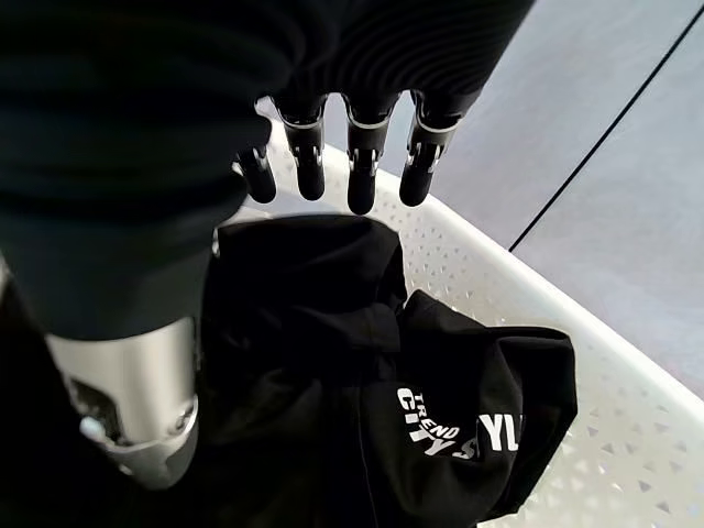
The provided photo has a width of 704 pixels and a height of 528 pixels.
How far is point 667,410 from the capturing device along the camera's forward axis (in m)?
0.20

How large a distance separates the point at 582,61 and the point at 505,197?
7.19 inches

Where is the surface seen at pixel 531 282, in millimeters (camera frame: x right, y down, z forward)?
(146, 2, 257)

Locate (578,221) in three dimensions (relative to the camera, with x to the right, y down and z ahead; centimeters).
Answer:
(29.6, -7.0, 42.3)

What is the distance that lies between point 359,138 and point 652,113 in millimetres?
431

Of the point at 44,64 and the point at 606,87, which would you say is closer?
the point at 44,64

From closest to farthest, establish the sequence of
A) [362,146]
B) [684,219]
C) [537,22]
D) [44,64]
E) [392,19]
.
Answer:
[44,64], [392,19], [362,146], [684,219], [537,22]

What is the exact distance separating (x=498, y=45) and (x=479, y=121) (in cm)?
52.3

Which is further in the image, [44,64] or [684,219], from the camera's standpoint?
[684,219]

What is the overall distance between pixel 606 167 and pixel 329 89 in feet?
1.51

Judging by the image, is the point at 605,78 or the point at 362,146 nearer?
the point at 362,146

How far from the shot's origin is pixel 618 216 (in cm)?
39.3

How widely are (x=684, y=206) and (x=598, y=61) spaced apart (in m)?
0.21

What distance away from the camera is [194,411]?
0.07 m

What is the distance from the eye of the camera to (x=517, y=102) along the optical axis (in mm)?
491

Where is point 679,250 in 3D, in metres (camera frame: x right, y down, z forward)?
(0.353, -0.030, 0.352)

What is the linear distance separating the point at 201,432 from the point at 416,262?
22.8cm

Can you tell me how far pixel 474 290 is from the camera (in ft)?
0.92

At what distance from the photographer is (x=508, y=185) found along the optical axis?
0.49m

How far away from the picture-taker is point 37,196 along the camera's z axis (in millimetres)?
45

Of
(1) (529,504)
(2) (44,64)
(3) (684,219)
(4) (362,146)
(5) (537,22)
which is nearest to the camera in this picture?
(2) (44,64)

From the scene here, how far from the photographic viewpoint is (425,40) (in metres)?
0.07

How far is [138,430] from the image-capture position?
71mm
